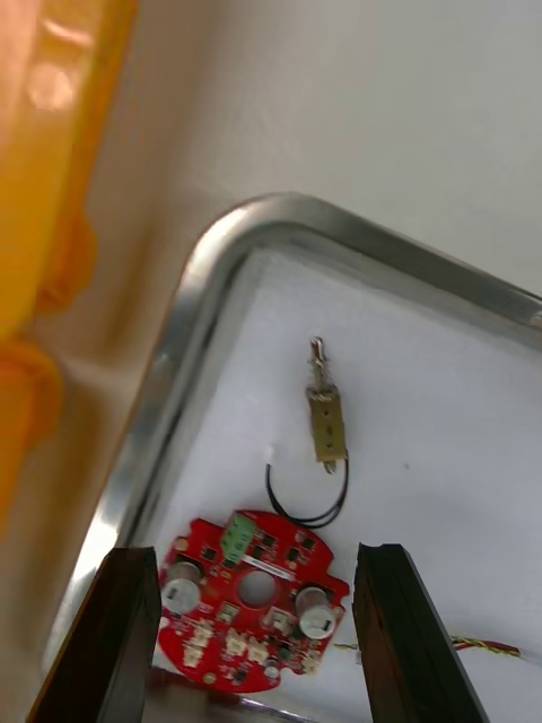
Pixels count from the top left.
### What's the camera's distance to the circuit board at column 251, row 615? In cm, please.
21.1 cm

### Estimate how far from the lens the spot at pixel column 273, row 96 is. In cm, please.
17.8 cm

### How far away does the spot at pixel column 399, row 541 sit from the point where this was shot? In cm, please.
21.7 cm

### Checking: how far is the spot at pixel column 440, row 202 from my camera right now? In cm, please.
18.8 cm

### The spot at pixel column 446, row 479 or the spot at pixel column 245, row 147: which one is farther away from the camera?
The spot at pixel column 446, row 479

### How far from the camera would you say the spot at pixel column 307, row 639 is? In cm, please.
21.4 cm

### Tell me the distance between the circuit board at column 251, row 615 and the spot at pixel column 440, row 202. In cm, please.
20.8 cm

